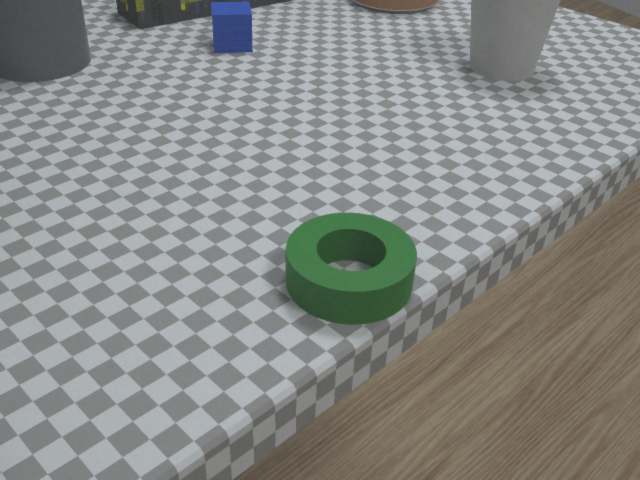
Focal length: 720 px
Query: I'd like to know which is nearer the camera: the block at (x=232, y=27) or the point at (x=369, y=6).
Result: The block at (x=232, y=27)
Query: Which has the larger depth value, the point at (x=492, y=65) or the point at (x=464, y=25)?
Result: The point at (x=464, y=25)
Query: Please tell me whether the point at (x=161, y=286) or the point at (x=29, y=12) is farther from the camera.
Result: The point at (x=29, y=12)
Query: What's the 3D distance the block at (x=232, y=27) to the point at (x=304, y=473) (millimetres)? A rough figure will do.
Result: 891 millimetres
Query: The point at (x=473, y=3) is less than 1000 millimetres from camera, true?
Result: Yes
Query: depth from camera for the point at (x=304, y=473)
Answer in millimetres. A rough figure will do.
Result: 1235 millimetres
